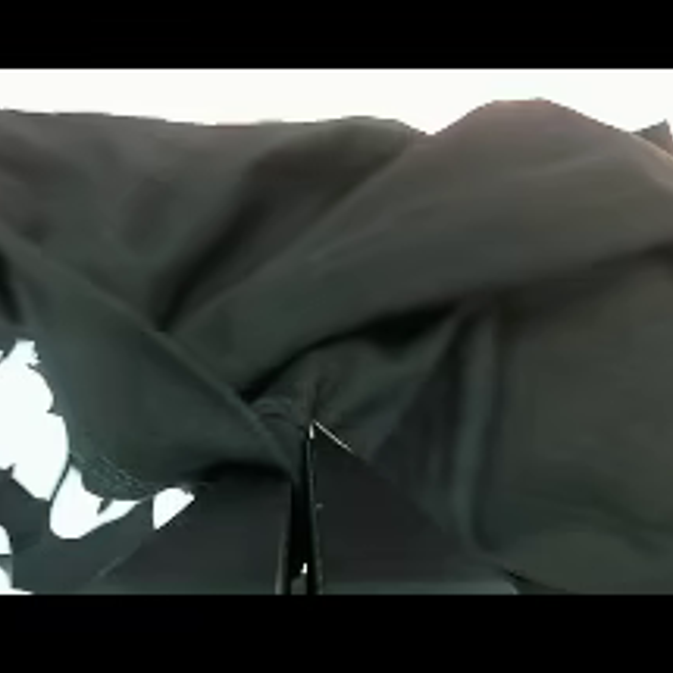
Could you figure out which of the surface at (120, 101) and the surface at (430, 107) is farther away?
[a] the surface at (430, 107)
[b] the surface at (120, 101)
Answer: b
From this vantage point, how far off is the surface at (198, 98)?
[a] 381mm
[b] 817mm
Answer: a
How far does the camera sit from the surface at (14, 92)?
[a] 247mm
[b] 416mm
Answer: b
